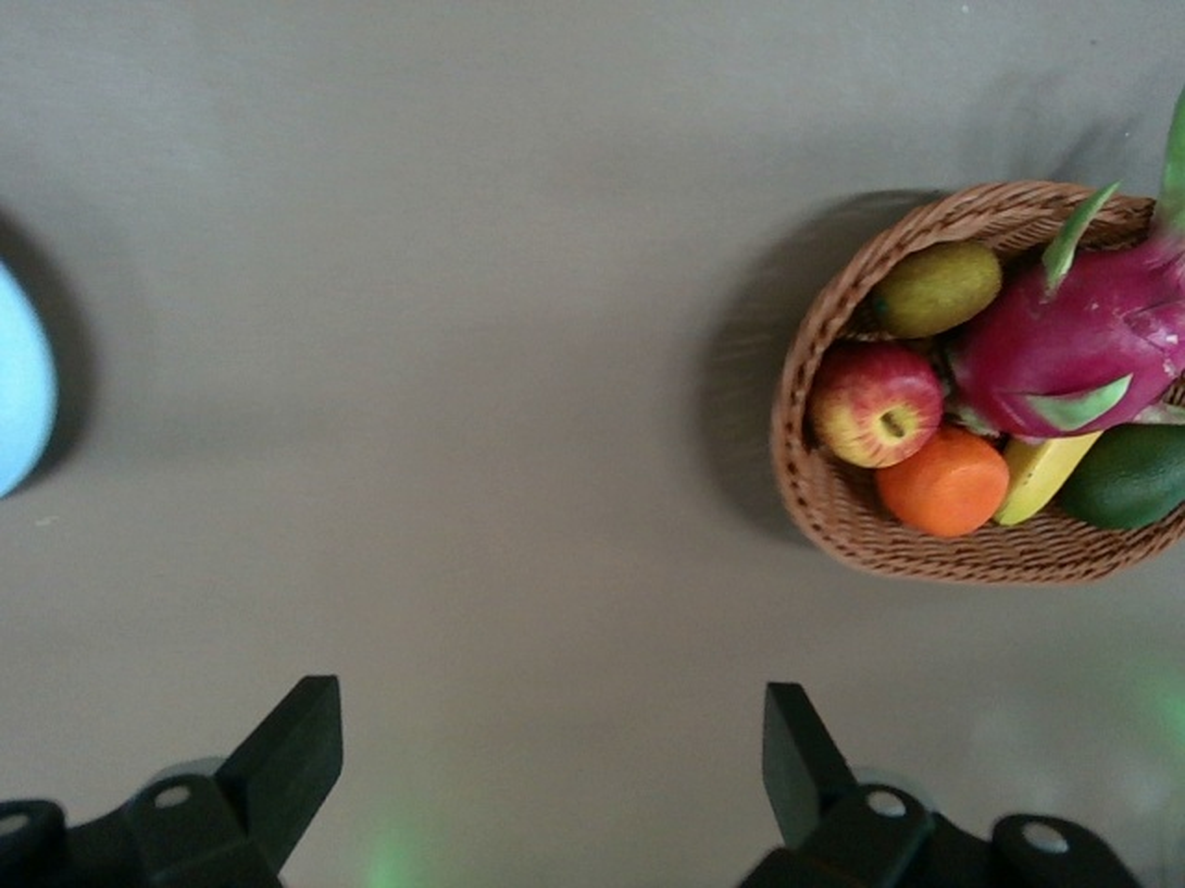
Could you tell me the width of the round orange fruit @ [945, 491], in centimeters? 7cm
Could you tell me the width of the apple @ [874, 406], in centimeters? 7cm
Could you tell me the width of the rough yellow-green fruit @ [945, 282], in centimeters? 4cm
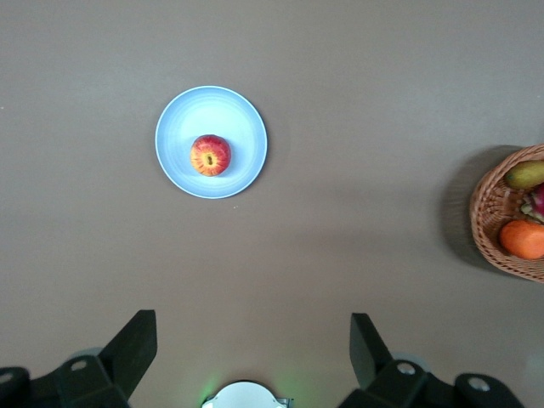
Could you tell me the width of the blue plate @ [201, 110], in centimeters? 20cm
